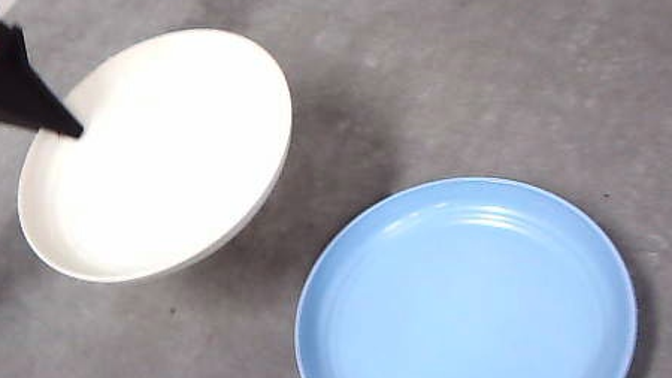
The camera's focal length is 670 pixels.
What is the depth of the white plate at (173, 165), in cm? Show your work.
Physical span ≈ 18.9 cm
Edge pixels: (50, 265), (265, 50)
Span in the image = √((265 - 50)² + (265 - 50)²) = 304 px
Depth = focal length × physical span / span in the image = 670 × 18.9 / 304 = 41.7 cm
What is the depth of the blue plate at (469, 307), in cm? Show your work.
Physical span ≈ 19.7 cm
Edge pixels: (296, 328), (635, 328)
Span in the image = 635 - 296 = 339 px
Depth = focal length × physical span / span in the image = 670 × 19.7 / 339 = 38.9 cm
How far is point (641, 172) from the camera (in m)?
0.437
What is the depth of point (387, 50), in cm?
56.9
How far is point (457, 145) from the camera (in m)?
0.496
